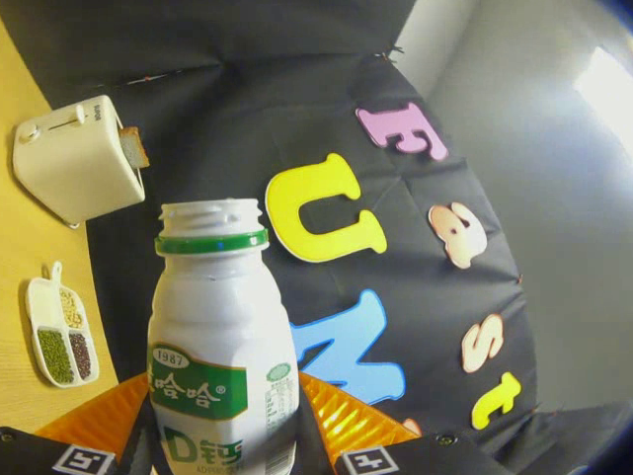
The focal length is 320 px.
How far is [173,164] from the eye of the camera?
3.093 feet

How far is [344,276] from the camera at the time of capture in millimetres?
900

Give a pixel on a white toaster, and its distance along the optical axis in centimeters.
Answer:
(78, 160), 49.9 centimeters

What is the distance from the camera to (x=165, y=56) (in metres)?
0.970

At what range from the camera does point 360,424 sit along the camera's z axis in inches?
3.75

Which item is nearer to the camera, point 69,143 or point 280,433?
point 280,433

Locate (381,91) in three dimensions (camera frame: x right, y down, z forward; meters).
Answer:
(0.359, -0.798, 1.411)

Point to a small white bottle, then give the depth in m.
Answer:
(223, 353), 0.087 m

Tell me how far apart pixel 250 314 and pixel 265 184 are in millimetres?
936

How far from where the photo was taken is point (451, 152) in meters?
1.319

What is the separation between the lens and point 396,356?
0.829 m

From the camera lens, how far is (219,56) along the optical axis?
1.117 m

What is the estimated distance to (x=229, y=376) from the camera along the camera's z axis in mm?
87

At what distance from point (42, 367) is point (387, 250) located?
35.87 inches

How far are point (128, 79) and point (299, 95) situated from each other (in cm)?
69.9

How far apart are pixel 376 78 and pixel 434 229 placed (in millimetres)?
977

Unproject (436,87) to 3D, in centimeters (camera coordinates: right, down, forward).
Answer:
(111.2, -142.1, 234.4)

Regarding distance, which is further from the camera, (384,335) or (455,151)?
(455,151)

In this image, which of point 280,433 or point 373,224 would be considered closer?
point 280,433
